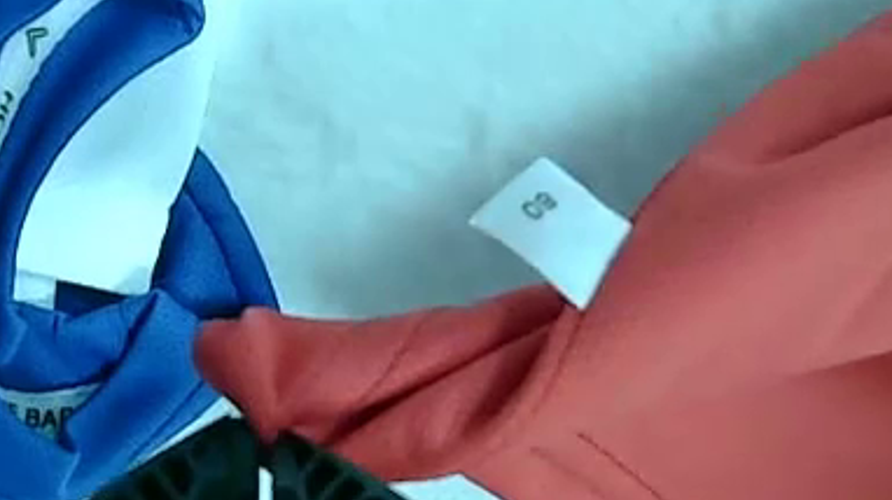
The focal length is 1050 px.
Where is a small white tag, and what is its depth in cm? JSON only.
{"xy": [573, 234], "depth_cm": 16.4}
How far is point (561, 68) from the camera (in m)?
0.197
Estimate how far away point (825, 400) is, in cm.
19.8
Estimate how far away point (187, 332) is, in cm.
18.5
